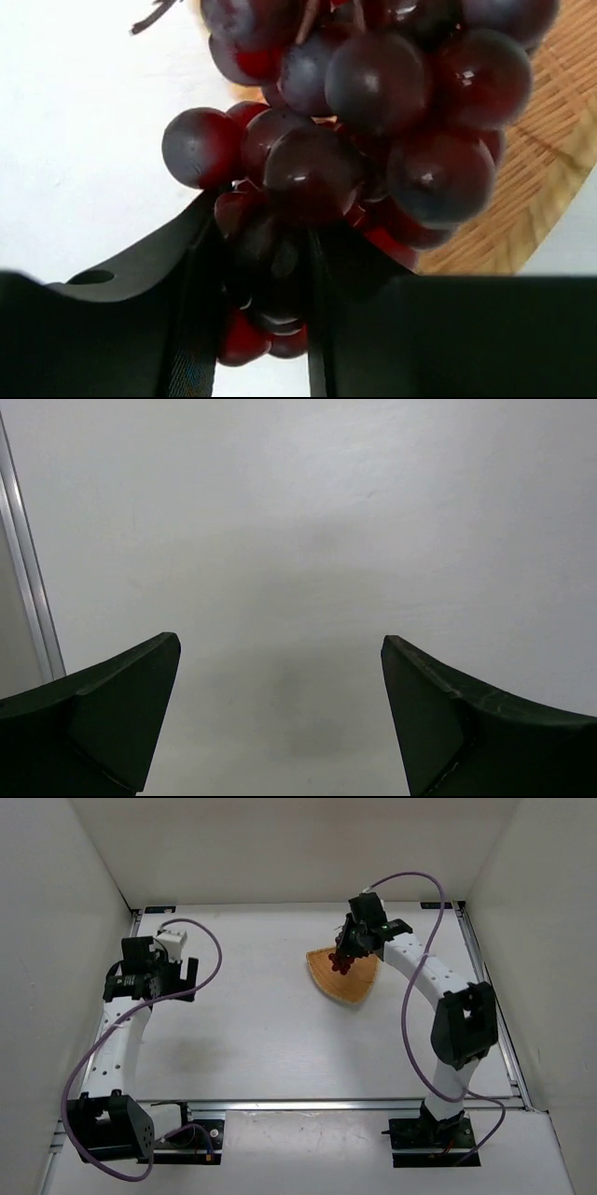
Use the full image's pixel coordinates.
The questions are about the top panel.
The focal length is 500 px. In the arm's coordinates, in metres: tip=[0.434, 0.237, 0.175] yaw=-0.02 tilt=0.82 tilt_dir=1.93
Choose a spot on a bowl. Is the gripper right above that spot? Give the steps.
Bowl: pixel (591, 10)
Where the gripper would land: (374, 126)
Error right in the picture ≈ 0.101 m
Error up in the picture ≈ 0.061 m
Picture right, in the arm's axes = (cos(yaw), sin(yaw)) = (cos(-0.02), sin(-0.02)) = (1.000, -0.020)
Picture up, in the arm's axes = (-sin(yaw), cos(yaw)) = (0.020, 1.000)
Move = error right * picture right + error up * picture up = 0.101 * (1.000, -0.020) + 0.061 * (0.020, 1.000) = (0.102, 0.059) m
Goal = tip + move = (0.434, 0.237) + (0.102, 0.059) = (0.536, 0.296) m
Distance to move = sqrt(0.102^2 + 0.059^2) = 0.118 m
Lined up (within 0.02 m)? 0.118 >= 0.02, so no
